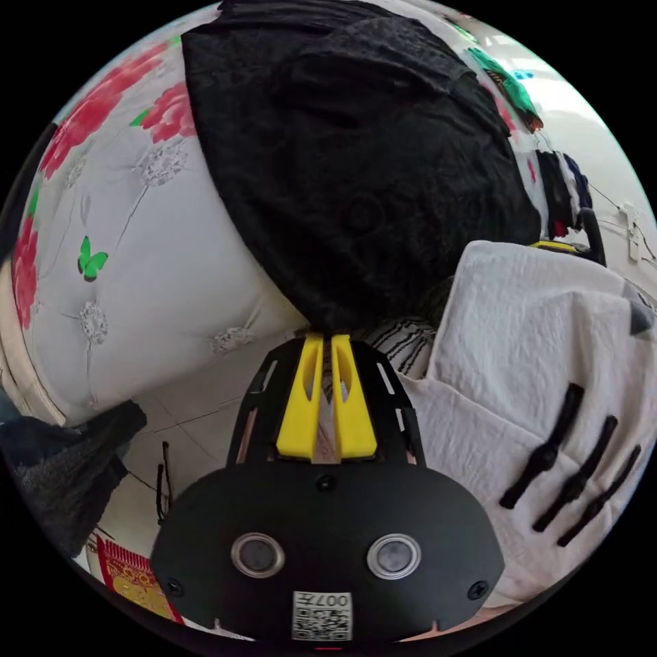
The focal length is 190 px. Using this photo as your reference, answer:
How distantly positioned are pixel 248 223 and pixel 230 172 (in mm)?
34

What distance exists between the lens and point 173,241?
81 millimetres

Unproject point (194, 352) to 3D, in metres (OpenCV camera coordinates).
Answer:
(-0.091, 0.013, 0.107)

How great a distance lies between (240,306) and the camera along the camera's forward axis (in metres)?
0.110

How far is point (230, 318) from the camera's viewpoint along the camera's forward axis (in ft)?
0.360

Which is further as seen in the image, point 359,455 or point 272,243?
point 272,243

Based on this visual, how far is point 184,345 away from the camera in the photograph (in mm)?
102

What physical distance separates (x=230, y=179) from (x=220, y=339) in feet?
0.318

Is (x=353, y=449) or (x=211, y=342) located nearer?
(x=353, y=449)

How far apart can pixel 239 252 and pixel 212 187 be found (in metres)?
0.044

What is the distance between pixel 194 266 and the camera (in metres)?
0.091

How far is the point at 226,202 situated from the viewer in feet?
0.276

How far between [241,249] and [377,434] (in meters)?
0.116

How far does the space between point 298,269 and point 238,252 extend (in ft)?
0.122

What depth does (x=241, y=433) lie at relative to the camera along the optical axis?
0.063 meters

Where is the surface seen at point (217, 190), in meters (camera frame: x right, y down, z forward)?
(-0.065, -0.080, 0.080)

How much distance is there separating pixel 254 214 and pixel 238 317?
6.2 cm

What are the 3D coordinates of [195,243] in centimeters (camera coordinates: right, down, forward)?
(-7.9, -5.1, 8.8)

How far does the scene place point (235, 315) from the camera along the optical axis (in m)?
0.110

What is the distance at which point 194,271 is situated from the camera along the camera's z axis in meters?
0.092

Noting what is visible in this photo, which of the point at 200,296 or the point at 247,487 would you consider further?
the point at 200,296
